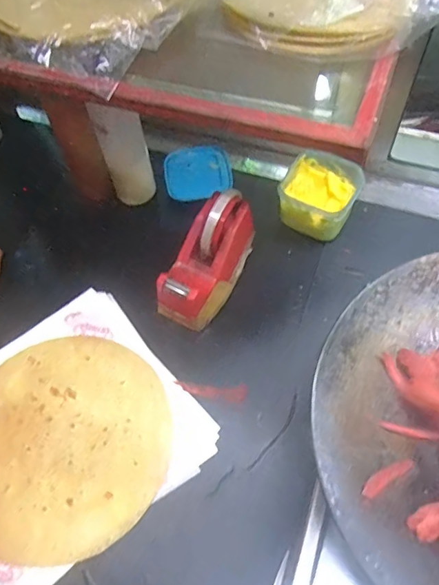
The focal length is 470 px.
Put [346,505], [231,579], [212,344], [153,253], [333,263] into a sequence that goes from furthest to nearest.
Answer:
1. [153,253]
2. [333,263]
3. [212,344]
4. [231,579]
5. [346,505]

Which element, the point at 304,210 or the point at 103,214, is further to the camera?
the point at 103,214

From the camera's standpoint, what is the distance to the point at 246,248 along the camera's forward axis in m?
0.636

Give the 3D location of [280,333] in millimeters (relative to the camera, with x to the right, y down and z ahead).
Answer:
(78, 52, 599)

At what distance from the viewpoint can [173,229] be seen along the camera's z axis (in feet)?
2.495

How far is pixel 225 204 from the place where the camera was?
1.822 ft

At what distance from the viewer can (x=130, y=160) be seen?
0.675m

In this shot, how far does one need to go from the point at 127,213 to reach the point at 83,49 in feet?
1.038

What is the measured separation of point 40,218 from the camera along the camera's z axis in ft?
2.091

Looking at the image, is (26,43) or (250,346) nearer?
(26,43)

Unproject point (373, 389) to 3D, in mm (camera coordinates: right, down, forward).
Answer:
(130, 82, 399)

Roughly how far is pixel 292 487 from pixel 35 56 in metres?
0.488

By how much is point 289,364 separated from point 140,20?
1.296 ft

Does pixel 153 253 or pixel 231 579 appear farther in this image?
pixel 153 253

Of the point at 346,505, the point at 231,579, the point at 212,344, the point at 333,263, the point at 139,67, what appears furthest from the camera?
the point at 333,263

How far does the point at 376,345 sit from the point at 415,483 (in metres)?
0.114

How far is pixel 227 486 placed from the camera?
51.0cm

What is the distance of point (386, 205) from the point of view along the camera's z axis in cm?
69.9

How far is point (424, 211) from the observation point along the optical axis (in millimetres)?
693

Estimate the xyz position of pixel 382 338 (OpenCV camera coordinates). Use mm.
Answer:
(144, 41, 419)

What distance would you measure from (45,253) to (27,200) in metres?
0.091

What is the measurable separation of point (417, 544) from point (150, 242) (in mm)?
552

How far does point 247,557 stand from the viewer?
1.578ft
